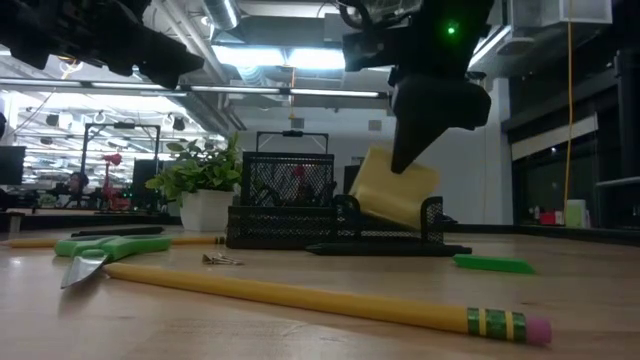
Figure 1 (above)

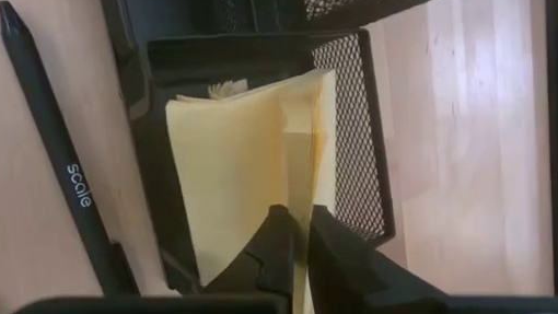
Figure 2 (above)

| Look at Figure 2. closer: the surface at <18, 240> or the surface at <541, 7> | surface at <18, 240> |
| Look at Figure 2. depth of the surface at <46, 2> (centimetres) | 13.9 |
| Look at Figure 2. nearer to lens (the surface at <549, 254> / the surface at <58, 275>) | surface at <58, 275> |
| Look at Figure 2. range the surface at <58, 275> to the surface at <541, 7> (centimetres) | 45.7 |
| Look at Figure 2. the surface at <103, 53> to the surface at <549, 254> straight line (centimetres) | 47.5 |
